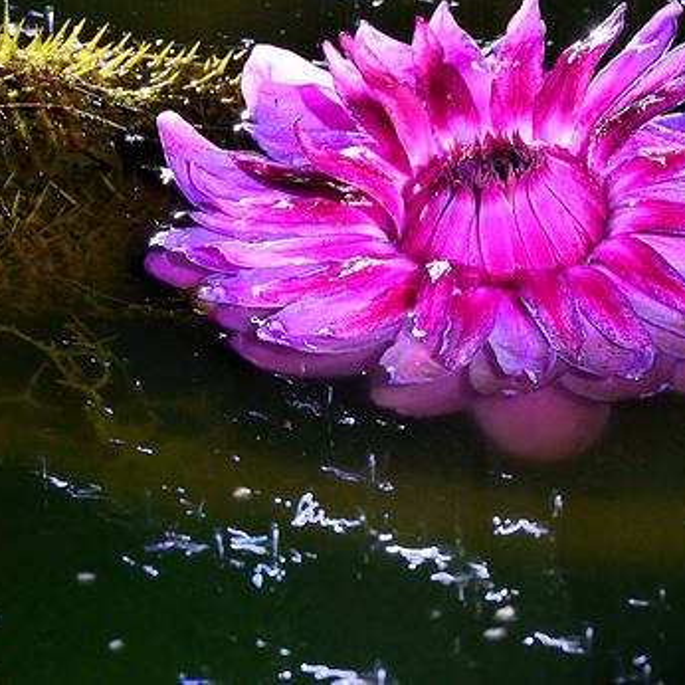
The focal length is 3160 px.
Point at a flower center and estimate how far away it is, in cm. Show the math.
Location: (503, 210)
Endpoints: (406, 214), (606, 206)
Size in the image = sqrt((606 - 406)^2 + (214 - 206)^2) = 200 px
Physical size ≈ 7.6 cm
Depth = focal length * physical size / size in the image = 3160 * 7.6 / 200 = 120.1 cm
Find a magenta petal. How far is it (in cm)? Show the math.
Location: (266, 250)
Endpoints: (151, 242), (391, 250)
Size in the image = sqrt((391 - 151)^2 + (250 - 242)^2) = 240 px
Physical size ≈ 9.2 cm
Depth = focal length * physical size / size in the image = 3160 * 9.2 / 240 = 121.1 cm
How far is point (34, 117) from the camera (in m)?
1.309
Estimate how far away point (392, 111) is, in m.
1.218
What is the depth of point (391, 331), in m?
1.208
